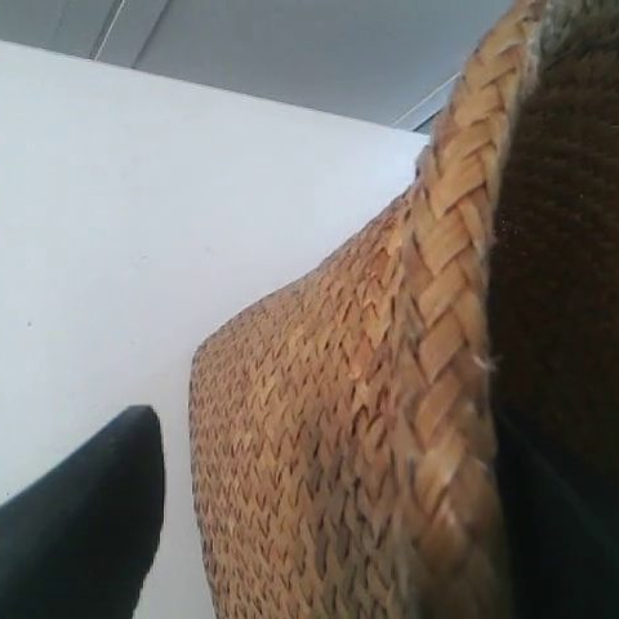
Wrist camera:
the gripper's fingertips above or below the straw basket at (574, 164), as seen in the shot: below
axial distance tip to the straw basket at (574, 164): 15 cm
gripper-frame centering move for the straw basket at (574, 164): 10 cm right, then 3 cm up
